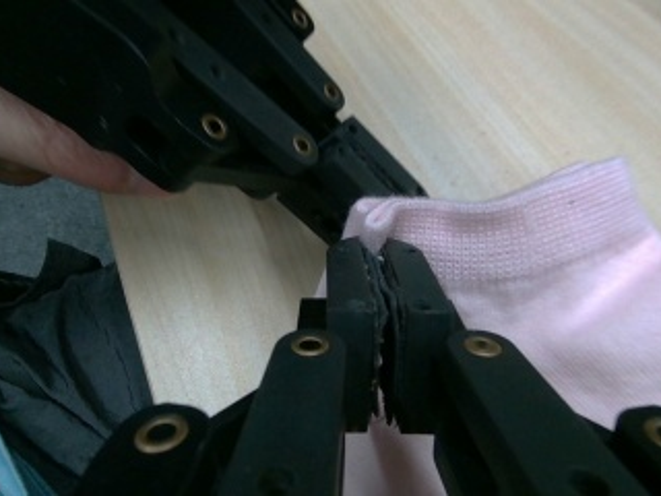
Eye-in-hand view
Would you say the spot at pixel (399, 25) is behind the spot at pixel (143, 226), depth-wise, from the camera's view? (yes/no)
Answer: Yes.
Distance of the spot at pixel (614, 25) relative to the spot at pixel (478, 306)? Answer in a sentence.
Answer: A string stretched from the spot at pixel (478, 306) to the spot at pixel (614, 25) would measure 146 mm.
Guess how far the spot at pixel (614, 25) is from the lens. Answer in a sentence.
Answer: Seen from the camera, the spot at pixel (614, 25) lies at a depth of 177 mm.
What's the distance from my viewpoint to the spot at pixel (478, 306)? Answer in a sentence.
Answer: Looking through the camera, the spot at pixel (478, 306) is about 109 mm away.
